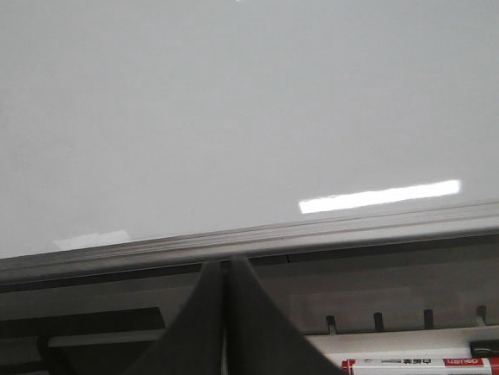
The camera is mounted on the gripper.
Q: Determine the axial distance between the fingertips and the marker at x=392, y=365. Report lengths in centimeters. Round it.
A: 17 centimeters
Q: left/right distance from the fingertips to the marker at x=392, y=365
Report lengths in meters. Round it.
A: 0.14 meters to the right
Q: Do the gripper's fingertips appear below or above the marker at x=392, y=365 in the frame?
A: above
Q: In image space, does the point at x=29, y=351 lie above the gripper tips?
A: no
